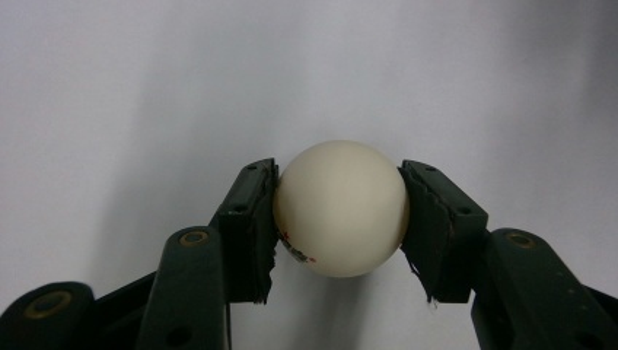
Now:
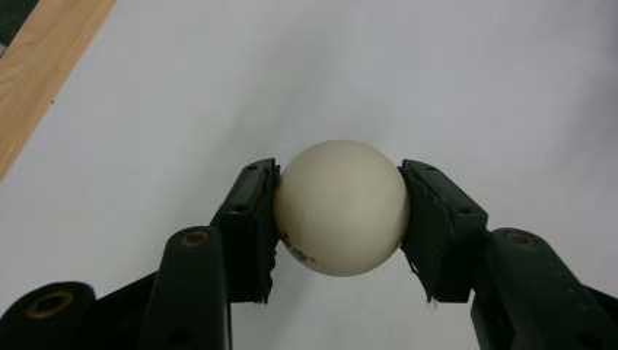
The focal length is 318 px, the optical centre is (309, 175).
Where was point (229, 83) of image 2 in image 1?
out of view
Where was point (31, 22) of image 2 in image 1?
out of view
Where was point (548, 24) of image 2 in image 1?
[411, 55]
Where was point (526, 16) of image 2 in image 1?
[377, 49]
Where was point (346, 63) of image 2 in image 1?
[108, 190]
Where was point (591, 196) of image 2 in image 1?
hidden
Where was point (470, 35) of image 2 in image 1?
[299, 98]
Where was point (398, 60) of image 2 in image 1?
[194, 165]
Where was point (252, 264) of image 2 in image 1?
on the gripper
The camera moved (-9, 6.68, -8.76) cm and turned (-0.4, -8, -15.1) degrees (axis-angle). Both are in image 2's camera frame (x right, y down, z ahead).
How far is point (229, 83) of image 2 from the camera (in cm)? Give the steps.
Match in image 1: out of view, so can't triangulate
Depth ≈ 23.7 cm
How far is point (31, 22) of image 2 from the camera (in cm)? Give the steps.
Match in image 1: out of view, so can't triangulate
Depth ≈ 29.4 cm
